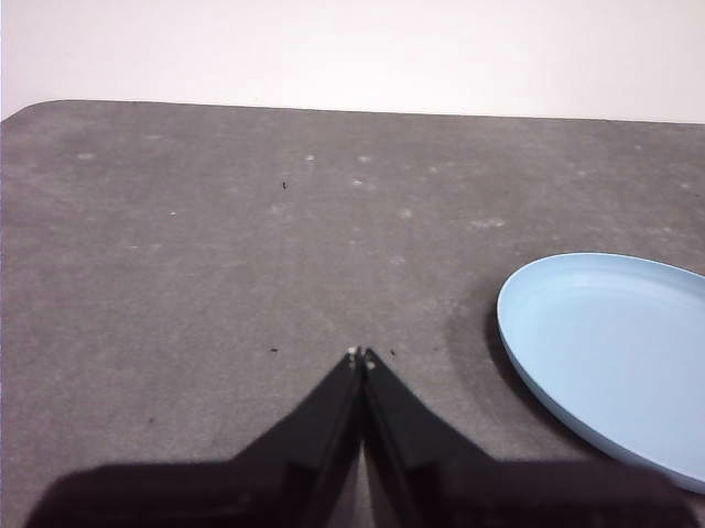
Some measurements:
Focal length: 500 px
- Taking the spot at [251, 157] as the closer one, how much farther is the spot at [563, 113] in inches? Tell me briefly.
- Approximately 8.3 inches.
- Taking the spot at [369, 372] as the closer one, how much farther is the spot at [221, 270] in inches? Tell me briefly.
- Approximately 10.4 inches.
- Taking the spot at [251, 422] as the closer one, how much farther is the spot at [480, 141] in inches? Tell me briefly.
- Approximately 16.4 inches.
